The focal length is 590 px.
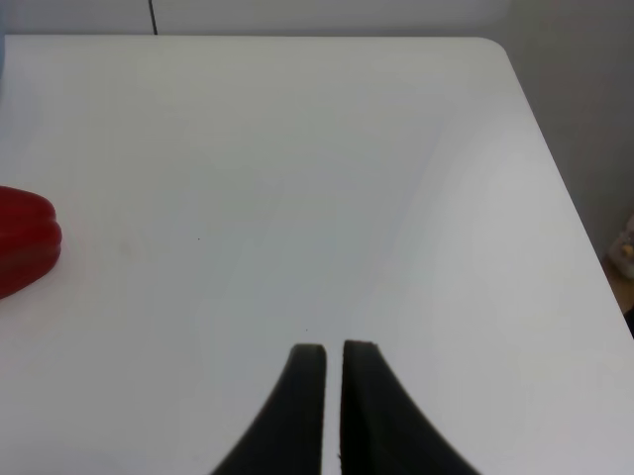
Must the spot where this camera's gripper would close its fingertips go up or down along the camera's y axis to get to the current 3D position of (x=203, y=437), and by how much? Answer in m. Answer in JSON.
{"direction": "down", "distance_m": 0.095}

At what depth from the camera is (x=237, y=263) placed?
47.4cm

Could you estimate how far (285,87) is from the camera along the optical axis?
627 millimetres

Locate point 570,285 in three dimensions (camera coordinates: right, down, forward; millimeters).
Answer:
(201, 35, 475)

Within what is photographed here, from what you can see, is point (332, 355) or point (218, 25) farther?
point (218, 25)

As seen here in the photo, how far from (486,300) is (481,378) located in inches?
2.68

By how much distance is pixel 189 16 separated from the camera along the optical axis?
66.2 cm

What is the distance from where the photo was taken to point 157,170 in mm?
538

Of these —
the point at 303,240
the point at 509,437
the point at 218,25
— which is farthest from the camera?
the point at 218,25

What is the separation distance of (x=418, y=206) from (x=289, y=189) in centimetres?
11.5

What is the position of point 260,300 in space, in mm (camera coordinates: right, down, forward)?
(-41, 45, 452)

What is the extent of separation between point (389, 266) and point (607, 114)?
54.6 cm

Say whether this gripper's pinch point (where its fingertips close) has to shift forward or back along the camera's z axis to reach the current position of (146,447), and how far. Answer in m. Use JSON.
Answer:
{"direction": "forward", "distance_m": 0.258}

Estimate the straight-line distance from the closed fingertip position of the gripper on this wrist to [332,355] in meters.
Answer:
0.309

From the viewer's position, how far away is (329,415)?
0.395 meters

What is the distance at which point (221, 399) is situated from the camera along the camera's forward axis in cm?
40.0

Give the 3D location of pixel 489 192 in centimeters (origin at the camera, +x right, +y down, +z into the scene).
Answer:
(15.8, -4.4, 53.9)

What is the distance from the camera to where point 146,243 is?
0.483m

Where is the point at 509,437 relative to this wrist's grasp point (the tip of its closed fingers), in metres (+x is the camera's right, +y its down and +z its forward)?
(0.122, 0.097, 0.272)

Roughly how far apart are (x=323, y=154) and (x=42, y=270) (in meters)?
0.261

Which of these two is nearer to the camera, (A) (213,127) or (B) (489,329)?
(B) (489,329)

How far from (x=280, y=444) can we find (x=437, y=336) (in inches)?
14.56

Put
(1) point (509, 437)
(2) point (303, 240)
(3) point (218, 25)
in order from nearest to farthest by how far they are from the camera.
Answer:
(1) point (509, 437)
(2) point (303, 240)
(3) point (218, 25)

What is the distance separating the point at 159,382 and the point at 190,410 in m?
0.030

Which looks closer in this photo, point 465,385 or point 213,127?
point 465,385

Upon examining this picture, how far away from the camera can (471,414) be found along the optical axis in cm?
40.1

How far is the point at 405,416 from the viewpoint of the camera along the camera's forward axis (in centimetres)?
9.1
